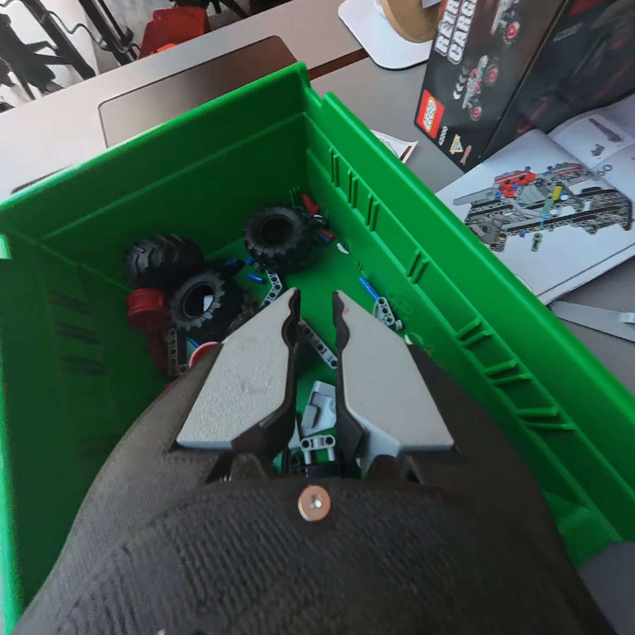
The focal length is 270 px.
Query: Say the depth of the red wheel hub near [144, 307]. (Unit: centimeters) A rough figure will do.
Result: 20
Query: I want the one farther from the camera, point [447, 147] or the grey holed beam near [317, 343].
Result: point [447, 147]
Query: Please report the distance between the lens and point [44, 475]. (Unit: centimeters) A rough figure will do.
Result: 11
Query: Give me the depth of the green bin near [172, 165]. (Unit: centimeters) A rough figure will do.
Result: 17
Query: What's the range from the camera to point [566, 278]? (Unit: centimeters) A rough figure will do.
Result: 20
